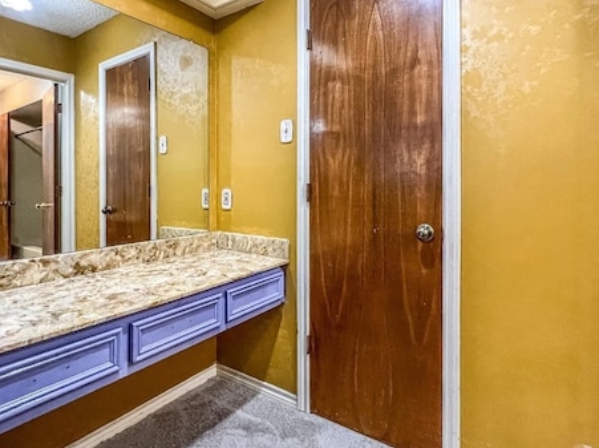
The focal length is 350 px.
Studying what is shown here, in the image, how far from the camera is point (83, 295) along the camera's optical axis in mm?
1321

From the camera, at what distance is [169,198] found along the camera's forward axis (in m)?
2.00

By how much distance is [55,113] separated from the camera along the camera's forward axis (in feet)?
5.04

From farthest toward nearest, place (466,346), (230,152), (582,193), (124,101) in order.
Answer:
(230,152) → (124,101) → (466,346) → (582,193)

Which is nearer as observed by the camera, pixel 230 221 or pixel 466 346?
pixel 466 346

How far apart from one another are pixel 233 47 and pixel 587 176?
1.86 metres

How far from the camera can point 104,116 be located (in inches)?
66.6

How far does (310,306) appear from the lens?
190 centimetres

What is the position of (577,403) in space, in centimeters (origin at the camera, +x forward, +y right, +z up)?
(129, 96, -61)

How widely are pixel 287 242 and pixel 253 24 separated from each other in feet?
4.16

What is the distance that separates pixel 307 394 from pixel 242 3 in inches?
85.8

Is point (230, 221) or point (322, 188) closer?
point (322, 188)

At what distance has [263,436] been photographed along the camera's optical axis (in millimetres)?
1771

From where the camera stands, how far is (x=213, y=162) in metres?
2.17

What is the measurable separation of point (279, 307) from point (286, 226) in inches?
18.1

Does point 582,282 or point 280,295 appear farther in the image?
point 280,295

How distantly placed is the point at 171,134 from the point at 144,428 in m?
1.52

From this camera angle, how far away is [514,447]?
1414 mm

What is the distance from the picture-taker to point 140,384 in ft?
6.28

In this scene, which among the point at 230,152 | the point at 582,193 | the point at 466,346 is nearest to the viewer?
the point at 582,193

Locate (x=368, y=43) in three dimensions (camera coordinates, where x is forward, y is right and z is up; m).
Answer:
(1.56, 0.32, 0.84)

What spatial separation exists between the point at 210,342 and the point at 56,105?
1567 millimetres

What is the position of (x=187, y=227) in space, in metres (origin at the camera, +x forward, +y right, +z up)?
(2.08, -0.65, -0.01)
